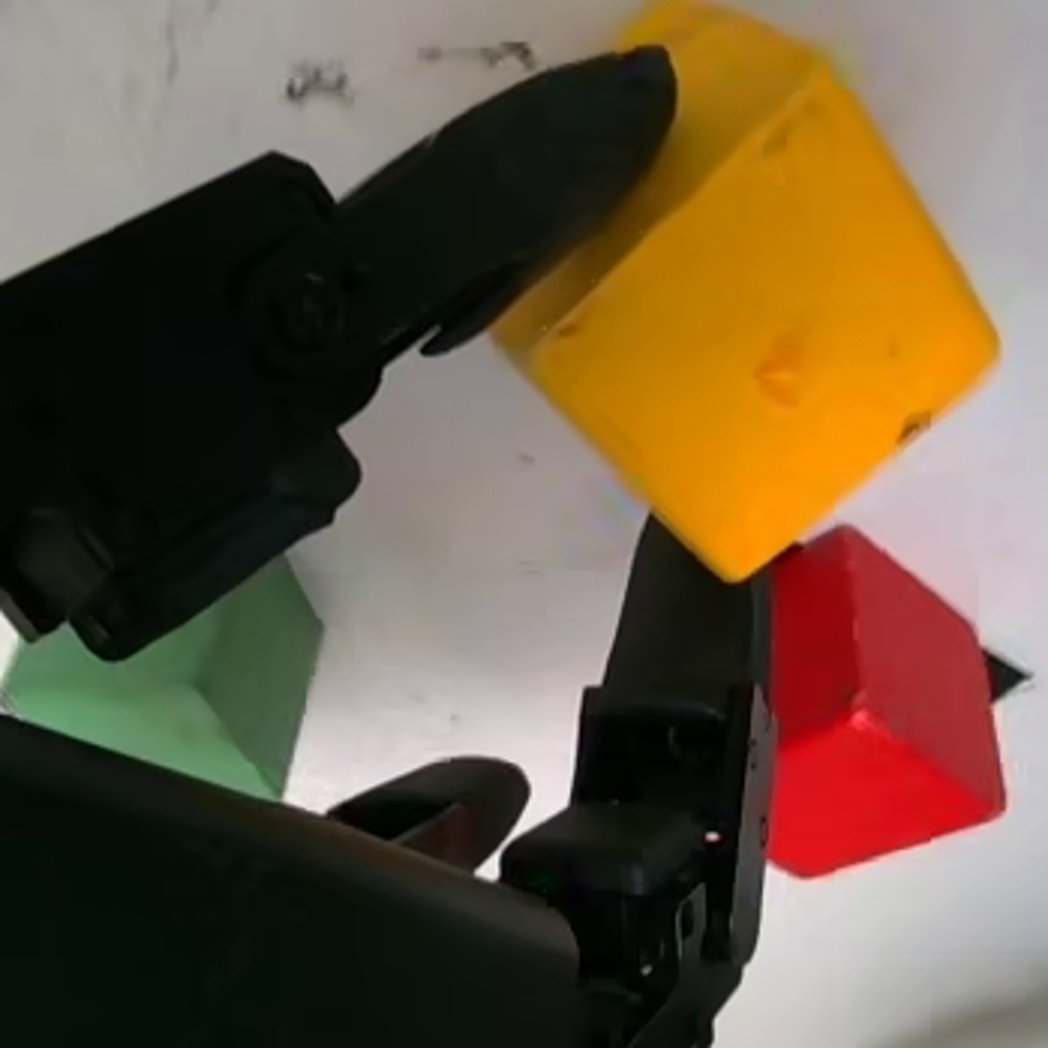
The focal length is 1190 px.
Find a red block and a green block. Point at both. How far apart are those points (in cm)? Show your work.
Red block: pixel (881, 686), depth ≈ 20.8 cm
Green block: pixel (205, 707), depth ≈ 22.5 cm
Difference across the image ≈ 12.3 cm
Depth difference = 22.5 - 20.8 = 1.7 cm
Total distance = sqrt(difference across the image^2 + depth difference^2) = sqrt(12.3^2 + 1.7^2) = 12.4 cm
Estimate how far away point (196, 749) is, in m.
0.24
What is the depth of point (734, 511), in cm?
14.6
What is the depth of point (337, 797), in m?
0.35
